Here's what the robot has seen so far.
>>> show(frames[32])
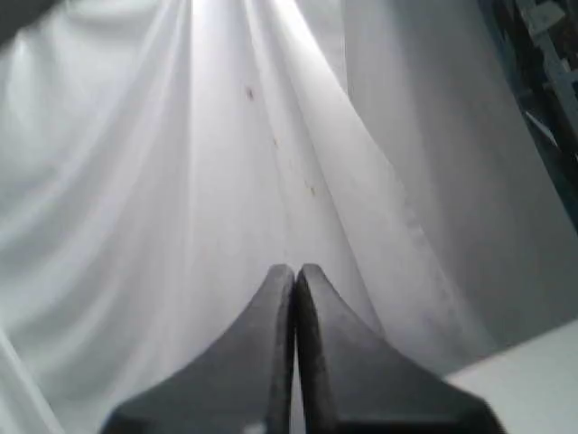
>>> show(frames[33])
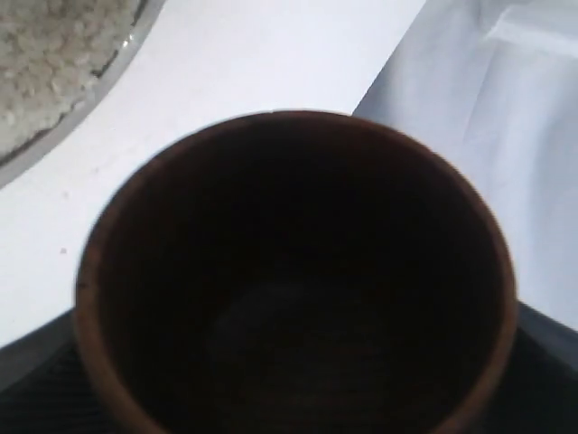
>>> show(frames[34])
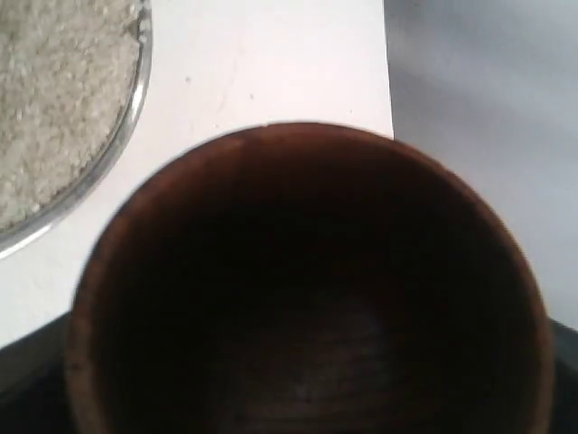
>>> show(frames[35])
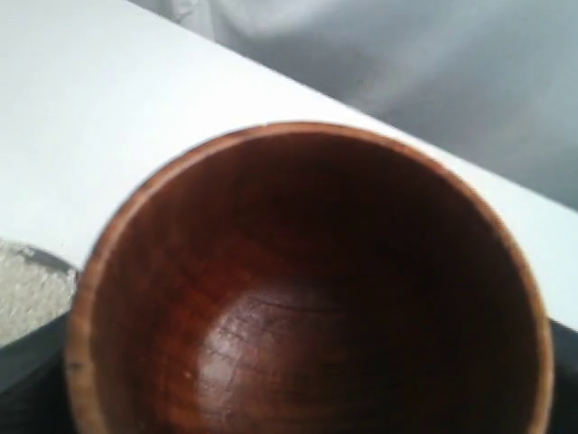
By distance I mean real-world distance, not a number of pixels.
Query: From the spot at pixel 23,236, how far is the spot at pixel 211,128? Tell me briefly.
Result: About 179 mm apart.
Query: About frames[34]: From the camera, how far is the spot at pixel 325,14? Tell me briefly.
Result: Maybe 402 mm.
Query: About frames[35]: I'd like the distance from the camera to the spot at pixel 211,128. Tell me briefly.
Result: 421 mm or so.
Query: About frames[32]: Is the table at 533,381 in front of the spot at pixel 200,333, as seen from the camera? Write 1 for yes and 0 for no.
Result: 1
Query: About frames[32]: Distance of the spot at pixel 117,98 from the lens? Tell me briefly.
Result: Its depth is about 909 mm.
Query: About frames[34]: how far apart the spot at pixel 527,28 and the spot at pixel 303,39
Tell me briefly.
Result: 346 mm or so.
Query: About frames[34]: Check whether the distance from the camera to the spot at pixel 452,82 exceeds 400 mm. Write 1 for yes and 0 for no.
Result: 1
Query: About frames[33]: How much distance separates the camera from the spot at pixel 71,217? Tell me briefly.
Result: 213 mm, roughly.
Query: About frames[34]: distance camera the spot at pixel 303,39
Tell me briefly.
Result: About 380 mm.
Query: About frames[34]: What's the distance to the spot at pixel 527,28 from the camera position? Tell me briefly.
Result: Roughly 560 mm from the viewpoint.
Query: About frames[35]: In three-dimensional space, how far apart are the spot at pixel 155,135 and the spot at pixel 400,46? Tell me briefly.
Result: Estimated: 368 mm.
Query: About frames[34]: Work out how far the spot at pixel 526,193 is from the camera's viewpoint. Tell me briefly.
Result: 607 mm from the camera.
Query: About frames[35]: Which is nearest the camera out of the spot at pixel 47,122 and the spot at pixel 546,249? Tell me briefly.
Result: The spot at pixel 546,249 is the nearer one.
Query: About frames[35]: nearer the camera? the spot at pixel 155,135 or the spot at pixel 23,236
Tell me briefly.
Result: That would be the spot at pixel 23,236.
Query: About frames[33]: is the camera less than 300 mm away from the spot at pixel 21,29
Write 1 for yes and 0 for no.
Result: 1
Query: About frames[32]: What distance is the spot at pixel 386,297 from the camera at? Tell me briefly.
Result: Roughly 888 mm.
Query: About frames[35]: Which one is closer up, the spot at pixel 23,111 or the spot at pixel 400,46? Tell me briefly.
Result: The spot at pixel 23,111 is closer.
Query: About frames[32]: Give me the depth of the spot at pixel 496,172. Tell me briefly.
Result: The camera is 917 mm from the spot at pixel 496,172.
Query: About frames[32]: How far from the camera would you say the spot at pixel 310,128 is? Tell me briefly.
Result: Approximately 897 mm.
